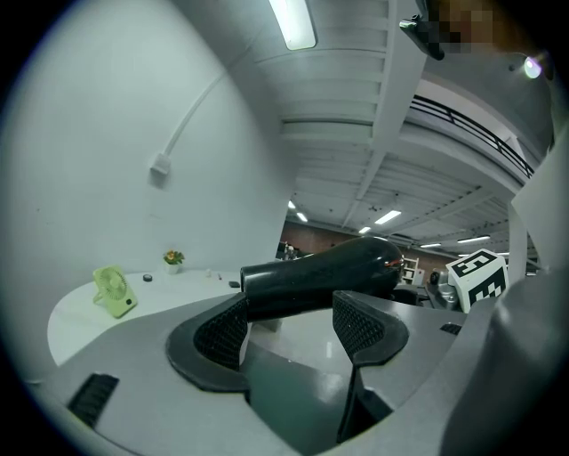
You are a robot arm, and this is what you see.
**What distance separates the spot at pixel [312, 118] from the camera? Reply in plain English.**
I'd say 1371 millimeters.

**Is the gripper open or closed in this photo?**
The gripper is open, with a visible gap between its two fingers.

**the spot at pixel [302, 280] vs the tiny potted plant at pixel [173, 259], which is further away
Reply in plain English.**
The tiny potted plant, it's more distant.

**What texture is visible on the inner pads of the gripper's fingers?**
The inner pads have a fine, raised, grid-like texture.

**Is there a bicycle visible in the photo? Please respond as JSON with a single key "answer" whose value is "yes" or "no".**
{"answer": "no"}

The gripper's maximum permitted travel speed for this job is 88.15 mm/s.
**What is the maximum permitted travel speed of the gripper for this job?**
88.15 mm/s

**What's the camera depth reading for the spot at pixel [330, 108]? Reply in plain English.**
About 1159 millimeters.

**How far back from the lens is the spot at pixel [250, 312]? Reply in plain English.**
Looks like 85 millimeters.

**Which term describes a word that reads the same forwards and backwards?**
A palindrome

